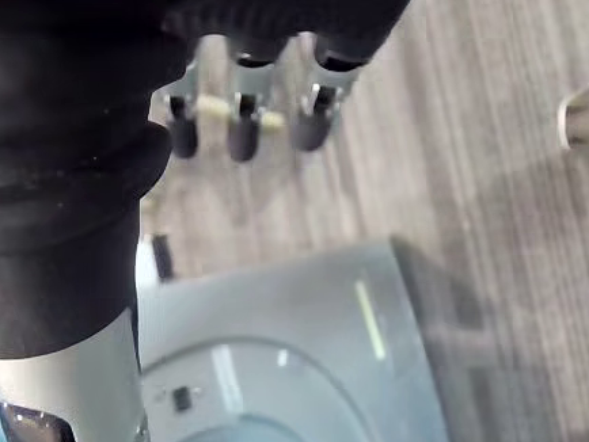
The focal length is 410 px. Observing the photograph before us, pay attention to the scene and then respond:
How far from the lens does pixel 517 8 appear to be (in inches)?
22.43

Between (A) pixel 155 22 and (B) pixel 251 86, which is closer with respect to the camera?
(A) pixel 155 22

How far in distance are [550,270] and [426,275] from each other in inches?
6.39

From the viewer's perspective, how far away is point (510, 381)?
2.093ft

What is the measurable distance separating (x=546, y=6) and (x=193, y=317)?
1.888ft

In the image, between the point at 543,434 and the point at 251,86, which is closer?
the point at 251,86

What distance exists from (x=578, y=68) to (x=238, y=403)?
55.6 centimetres

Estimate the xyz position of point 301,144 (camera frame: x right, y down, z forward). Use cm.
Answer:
(0.3, -3.8, 20.5)

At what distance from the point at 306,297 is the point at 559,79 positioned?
42.3 centimetres

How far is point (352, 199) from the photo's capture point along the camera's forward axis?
2.490 feet

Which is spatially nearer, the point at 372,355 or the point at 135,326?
the point at 135,326

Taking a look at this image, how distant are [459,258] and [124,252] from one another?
25.77 inches

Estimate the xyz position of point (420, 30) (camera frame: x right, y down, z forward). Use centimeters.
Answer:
(19.0, -29.4, 64.9)

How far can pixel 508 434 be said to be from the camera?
649mm

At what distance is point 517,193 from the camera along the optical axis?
600 mm

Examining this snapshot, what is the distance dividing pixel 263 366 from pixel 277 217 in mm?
508

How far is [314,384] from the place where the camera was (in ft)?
1.437

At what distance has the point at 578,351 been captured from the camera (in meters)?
0.585

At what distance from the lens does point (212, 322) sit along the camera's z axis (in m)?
0.363

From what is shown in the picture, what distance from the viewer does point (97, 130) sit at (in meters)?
0.050

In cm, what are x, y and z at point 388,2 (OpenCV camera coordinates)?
(1.8, -4.3, 8.1)

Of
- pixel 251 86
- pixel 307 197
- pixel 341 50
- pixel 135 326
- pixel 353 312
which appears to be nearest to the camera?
pixel 135 326

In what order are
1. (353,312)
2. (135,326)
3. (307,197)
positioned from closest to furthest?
1. (135,326)
2. (353,312)
3. (307,197)
